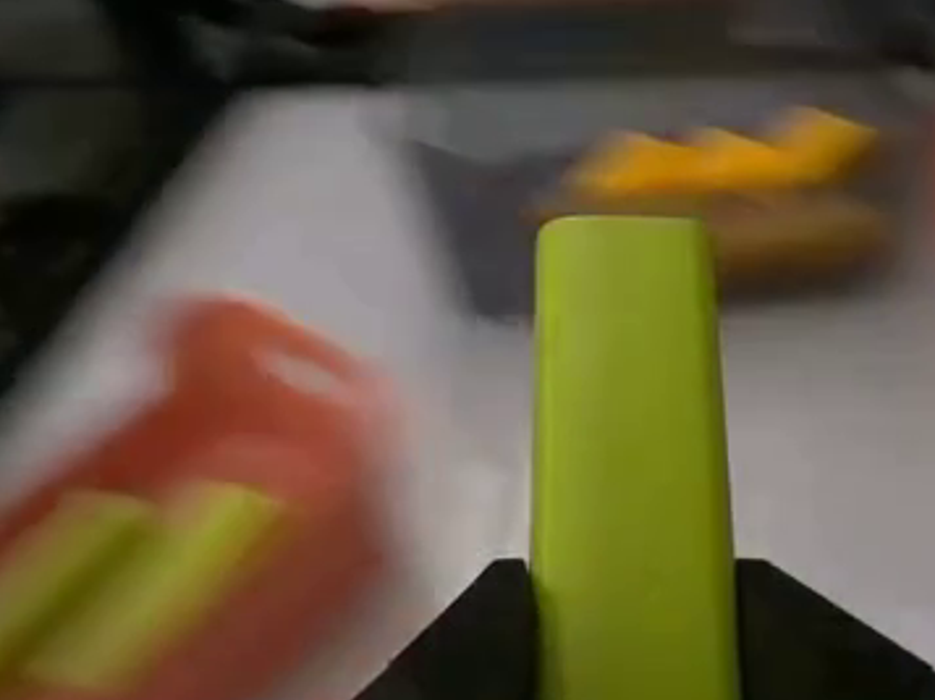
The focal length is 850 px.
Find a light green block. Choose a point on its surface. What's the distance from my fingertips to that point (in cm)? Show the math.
Where the fingertips would meet: at (604, 607), depth ≈ 11.0 cm
Light green block: at (632, 530), depth ≈ 9.8 cm
Forward = object depth − fingertip depth = 9.8 − 11.0 = -1.2 cm
Right of the fingertips ≈ 0.2 cm
Down from the fingertips ≈ -1.1 cm
Total distance = √(forward² + right² + down²) = √((-1.2)² + 0.2² + (-1.1)²) = 1.6 cm
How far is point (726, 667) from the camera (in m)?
0.092
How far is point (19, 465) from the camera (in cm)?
31.1
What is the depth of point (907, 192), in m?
0.360
